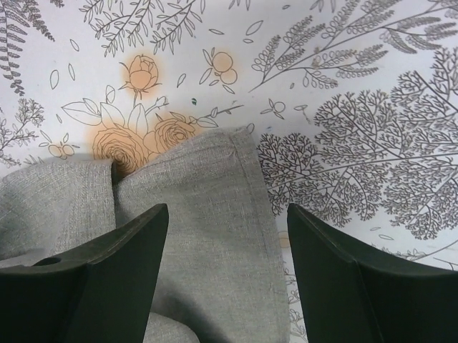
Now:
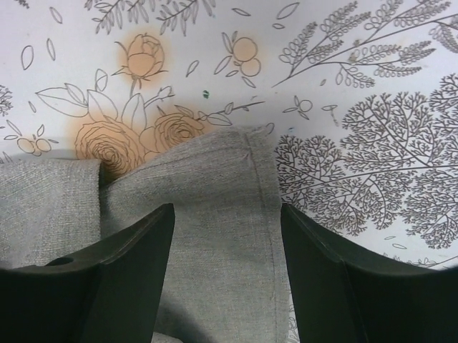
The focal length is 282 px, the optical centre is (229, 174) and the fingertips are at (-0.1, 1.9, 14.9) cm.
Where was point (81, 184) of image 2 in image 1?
[97, 178]
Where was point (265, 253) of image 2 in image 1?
[258, 243]
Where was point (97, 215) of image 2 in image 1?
[112, 203]
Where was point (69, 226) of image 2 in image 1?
[90, 212]
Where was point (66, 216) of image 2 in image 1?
[87, 205]
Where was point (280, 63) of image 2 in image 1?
[253, 72]
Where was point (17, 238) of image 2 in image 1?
[48, 226]
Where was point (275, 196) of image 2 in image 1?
[262, 189]
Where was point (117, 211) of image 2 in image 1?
[125, 203]
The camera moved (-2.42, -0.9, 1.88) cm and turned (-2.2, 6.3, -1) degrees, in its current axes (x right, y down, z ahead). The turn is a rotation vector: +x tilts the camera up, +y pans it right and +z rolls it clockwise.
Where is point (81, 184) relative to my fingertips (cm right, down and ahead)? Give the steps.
Same point in image 1: (97, 178)
Lens distortion: small
Without the rotation = (97, 178) rotated by (2.2, -6.3, 1) degrees = (57, 164)
Disparity in x = 57 − 81 = -24 px
Pixels from centre = 57 − 229 = -172 px
Depth = (focal length × move right − pixels from centre × move ahead) / disparity = (282 × (-2.42) − (-172) × 1.88) / (-24) = (-682.44 − (-323.36)) / (-24) = -359.08 / (-24) = 15.0 cm
Right of the camera = (x − centre x) × depth / focal length = (81 − 229) × 15.0 / 282 = -7.9 cm
Down from the camera = (y − centre y) × depth / focal length = (184 − 174) × 15.0 / 282 = 0.5 cm
From the fingertips = (right, down, depth) − fingertips = (-7.9, 0.5, 15.0) − (-0.1, 1.9, 14.9) = (-7.8, -1.4, 0.1) cm
Between the fingers? no
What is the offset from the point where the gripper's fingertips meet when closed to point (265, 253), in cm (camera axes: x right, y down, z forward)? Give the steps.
Same point in image 1: (258, 243)
Lens distortion: small
Without the rotation = (258, 243) rotated by (2.2, -6.3, 1) degrees = (226, 232)
Disparity in x = 226 − 265 = -39 px
Pixels from centre = 226 − 229 = -3 px
Depth = (focal length × move right − pixels from centre × move ahead) / disparity = (282 × (-2.42) − (-3) × 1.88) / (-39) = (-682.44 − (-5.64)) / (-39) = -676.8 / (-39) = 17.4 cm
Right of the camera = (x − centre x) × depth / focal length = (265 − 229) × 17.4 / 282 = 2.2 cm
Down from the camera = (y − centre y) × depth / focal length = (253 − 174) × 17.4 / 282 = 4.9 cm
From the fingertips = (right, down, depth) − fingertips = (2.2, 4.9, 17.4) − (-0.1, 1.9, 14.9) = (2.3, 3.0, 2.5) cm
Between the fingers? no
